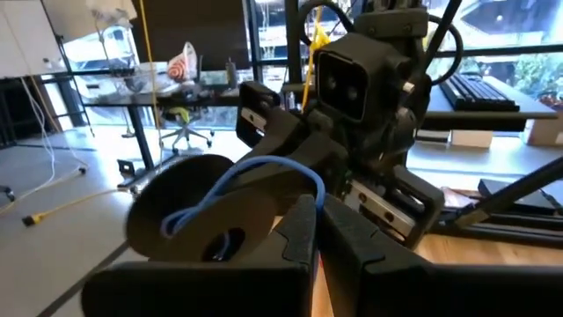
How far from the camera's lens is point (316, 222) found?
84 millimetres

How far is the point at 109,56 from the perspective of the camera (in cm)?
322.1

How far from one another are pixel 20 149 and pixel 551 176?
5002mm

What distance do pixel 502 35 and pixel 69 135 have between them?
5.109m

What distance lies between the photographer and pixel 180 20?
290.5 cm

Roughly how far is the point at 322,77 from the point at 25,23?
412.2 centimetres

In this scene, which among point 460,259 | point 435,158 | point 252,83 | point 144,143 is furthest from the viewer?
point 144,143

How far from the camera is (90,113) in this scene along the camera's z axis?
388.4cm

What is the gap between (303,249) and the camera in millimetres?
64

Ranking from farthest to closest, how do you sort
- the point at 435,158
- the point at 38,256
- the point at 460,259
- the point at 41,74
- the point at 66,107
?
the point at 66,107, the point at 41,74, the point at 435,158, the point at 38,256, the point at 460,259

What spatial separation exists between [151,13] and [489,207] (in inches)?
134.37

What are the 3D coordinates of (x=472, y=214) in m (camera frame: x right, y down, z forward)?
(0.334, 0.094, 0.498)

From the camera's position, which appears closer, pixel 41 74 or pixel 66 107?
pixel 41 74

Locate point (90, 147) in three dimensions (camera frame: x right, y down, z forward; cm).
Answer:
(-245.5, -17.4, 356.8)

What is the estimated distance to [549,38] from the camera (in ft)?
7.857

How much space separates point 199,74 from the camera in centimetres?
299.8

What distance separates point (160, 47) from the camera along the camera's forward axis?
3049 millimetres

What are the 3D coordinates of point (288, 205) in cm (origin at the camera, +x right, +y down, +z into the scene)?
(0.3, 2.9, 18.7)

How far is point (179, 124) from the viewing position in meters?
3.237

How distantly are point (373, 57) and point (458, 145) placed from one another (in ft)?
9.881

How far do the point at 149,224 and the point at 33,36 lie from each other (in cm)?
412.6

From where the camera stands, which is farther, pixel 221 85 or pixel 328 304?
pixel 221 85

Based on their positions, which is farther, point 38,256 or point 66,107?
point 66,107
